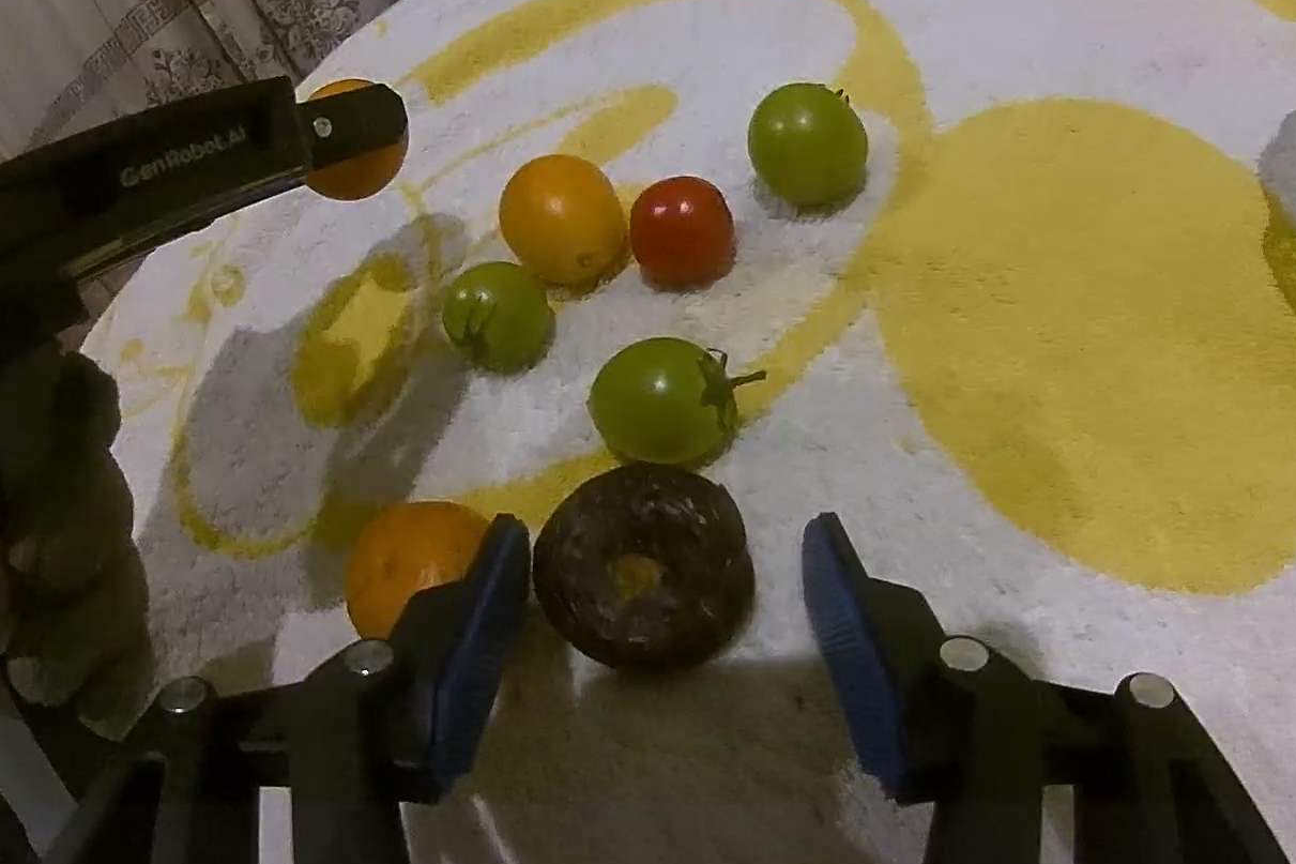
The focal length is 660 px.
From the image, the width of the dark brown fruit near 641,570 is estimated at 0.040m.
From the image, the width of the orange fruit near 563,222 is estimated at 0.034m.
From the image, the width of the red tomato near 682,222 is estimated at 0.028m.
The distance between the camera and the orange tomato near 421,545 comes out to 0.119m.
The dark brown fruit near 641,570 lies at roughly 0.111m from the camera.
